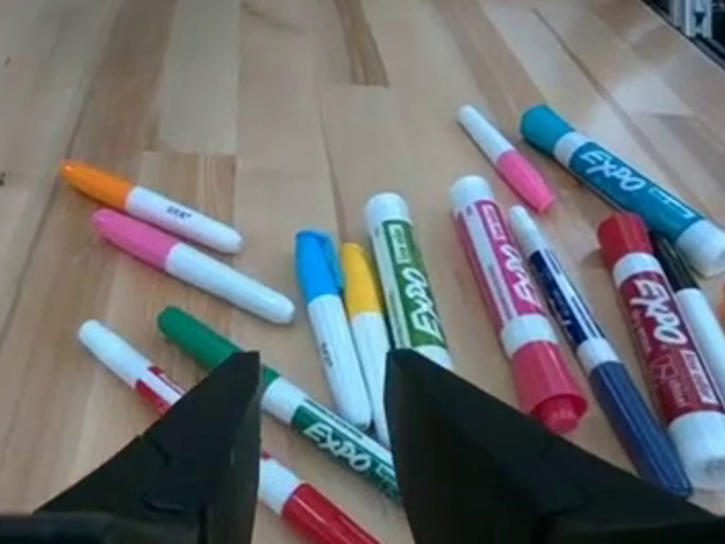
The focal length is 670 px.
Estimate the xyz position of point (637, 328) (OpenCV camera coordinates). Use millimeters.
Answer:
(94, 20, 246)

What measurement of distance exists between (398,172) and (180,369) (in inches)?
6.03

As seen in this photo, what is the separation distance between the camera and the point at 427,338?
217 mm

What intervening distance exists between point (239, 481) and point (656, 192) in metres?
0.272

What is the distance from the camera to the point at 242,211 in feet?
0.916

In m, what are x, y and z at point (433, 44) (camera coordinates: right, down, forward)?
(0.044, -0.147, 0.440)

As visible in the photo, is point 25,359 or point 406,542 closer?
point 406,542

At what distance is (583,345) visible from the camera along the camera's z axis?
23.9 cm

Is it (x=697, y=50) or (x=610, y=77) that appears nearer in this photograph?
(x=610, y=77)

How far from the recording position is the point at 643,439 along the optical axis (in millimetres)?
210

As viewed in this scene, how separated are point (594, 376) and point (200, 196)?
6.60 inches

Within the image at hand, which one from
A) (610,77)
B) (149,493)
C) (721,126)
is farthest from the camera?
(610,77)

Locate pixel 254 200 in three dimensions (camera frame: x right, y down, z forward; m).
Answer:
(-0.047, -0.031, 0.286)

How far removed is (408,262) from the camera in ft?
0.799

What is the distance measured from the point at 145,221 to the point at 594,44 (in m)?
0.353

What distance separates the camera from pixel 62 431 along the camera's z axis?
0.187 metres

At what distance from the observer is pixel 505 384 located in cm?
23.1

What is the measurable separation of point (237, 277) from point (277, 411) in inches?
2.25

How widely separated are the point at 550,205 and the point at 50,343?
21.7 cm

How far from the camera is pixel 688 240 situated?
288 millimetres

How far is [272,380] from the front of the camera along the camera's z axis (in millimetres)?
202

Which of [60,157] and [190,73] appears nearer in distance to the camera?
[60,157]

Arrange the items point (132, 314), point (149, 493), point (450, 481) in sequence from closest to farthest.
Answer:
point (149, 493) < point (450, 481) < point (132, 314)
